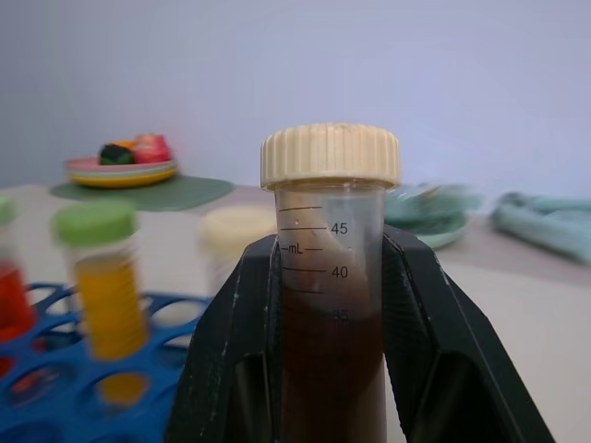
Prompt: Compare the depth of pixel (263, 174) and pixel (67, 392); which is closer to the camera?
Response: pixel (263, 174)

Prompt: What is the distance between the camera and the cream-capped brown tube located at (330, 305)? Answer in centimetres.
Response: 8.1 cm

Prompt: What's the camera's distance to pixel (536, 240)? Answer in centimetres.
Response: 41.6 cm

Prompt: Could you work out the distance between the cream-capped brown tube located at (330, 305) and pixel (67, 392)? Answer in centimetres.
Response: 13.6 cm

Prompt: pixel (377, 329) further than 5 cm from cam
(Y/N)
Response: Y

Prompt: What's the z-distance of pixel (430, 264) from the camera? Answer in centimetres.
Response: 7.5 cm

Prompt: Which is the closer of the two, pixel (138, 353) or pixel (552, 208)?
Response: pixel (138, 353)

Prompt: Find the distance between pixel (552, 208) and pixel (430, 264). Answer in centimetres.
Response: 48.7 cm

